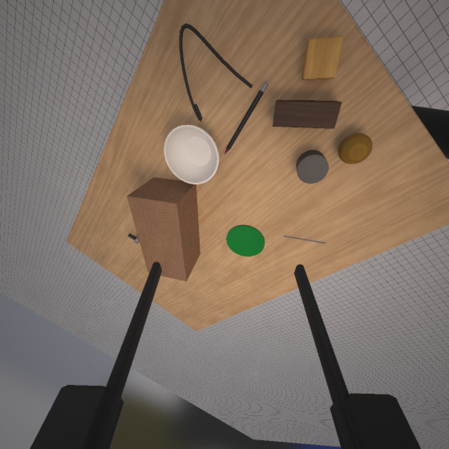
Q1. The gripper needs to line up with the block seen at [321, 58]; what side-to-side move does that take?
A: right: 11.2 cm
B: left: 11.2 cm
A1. A

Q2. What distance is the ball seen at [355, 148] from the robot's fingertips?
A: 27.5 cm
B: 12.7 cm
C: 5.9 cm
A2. A

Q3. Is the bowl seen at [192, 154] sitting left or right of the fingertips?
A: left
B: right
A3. A

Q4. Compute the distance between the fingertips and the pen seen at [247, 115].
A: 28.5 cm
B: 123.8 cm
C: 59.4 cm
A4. A

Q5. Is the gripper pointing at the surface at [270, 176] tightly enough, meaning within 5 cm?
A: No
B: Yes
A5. A

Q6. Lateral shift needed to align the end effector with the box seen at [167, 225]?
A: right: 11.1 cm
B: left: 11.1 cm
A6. B

